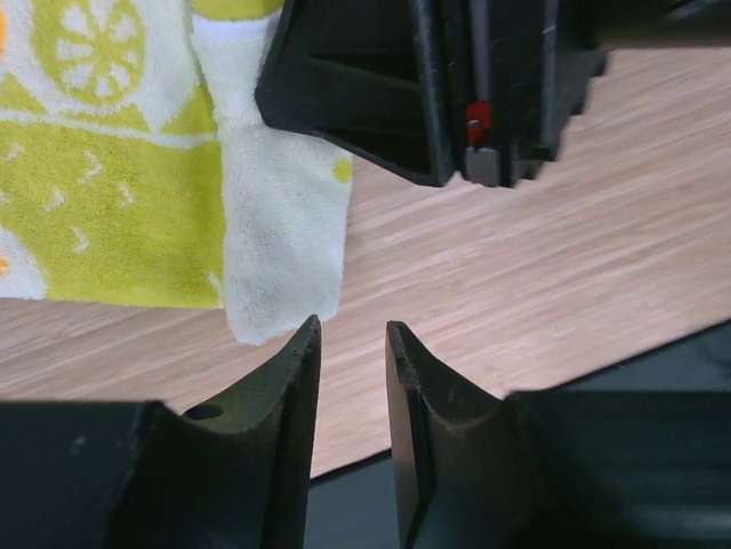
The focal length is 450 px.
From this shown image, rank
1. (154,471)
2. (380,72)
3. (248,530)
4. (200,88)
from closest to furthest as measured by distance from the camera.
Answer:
(154,471) → (248,530) → (380,72) → (200,88)

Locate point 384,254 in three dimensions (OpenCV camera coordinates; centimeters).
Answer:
(0.8, -1.0, 20.3)

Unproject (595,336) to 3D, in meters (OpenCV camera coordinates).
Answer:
(0.127, 0.033, 0.246)

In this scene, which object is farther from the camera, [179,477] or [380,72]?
[380,72]

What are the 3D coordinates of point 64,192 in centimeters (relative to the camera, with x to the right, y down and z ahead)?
(-10.2, -2.9, 15.0)

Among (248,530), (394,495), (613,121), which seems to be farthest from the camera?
(394,495)

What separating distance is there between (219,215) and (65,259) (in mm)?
55

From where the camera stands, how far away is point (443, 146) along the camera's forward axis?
0.323 ft

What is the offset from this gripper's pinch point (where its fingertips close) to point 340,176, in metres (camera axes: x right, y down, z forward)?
(-0.006, -0.055, 0.016)

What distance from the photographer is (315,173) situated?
160 mm

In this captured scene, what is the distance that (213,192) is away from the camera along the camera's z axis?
163mm

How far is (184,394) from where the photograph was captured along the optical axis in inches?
8.37

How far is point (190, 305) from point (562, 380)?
0.203 m

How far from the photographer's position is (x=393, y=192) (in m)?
0.192

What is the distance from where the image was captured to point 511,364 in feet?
0.795

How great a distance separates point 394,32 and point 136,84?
87mm

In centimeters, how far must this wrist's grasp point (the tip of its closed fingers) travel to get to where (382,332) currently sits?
7.1

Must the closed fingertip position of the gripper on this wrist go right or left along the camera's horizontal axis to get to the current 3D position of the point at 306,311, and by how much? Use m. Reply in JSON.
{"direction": "left", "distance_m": 0.020}

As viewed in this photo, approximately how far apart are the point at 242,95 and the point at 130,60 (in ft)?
0.113

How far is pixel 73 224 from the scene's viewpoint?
15.4 cm

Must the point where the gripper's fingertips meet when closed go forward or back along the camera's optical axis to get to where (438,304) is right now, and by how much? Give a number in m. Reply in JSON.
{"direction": "forward", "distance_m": 0.069}

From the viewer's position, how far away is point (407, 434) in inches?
3.45

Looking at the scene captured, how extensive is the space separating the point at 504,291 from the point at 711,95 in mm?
127

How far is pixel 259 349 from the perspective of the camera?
0.211 meters

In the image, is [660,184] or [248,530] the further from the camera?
[660,184]

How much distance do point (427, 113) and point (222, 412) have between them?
7.1 centimetres

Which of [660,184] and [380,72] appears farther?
[660,184]
